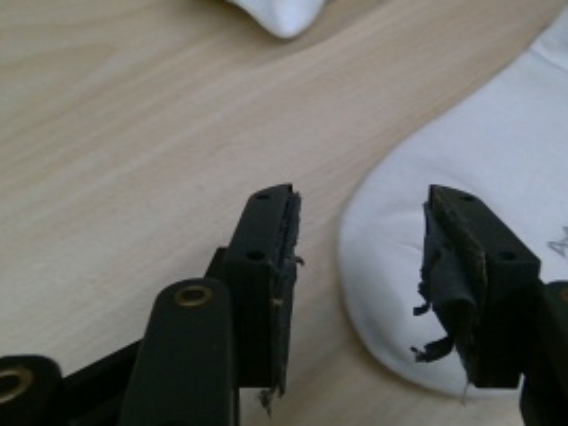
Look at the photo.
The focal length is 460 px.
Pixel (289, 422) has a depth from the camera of 0.117 m.
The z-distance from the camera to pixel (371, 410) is 0.119 m.
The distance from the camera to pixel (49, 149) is 0.151 m.
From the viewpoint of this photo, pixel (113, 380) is 0.070 m away.
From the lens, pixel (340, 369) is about 0.123 m away.
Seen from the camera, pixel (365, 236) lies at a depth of 0.140 m.
